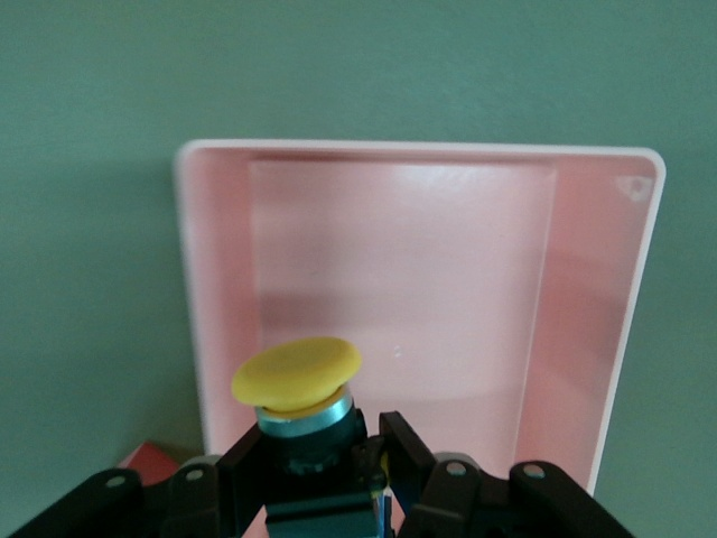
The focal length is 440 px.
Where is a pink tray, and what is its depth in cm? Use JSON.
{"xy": [478, 268], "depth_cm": 32.7}
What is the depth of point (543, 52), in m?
0.284
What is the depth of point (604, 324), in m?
0.254
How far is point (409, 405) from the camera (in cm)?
36.4
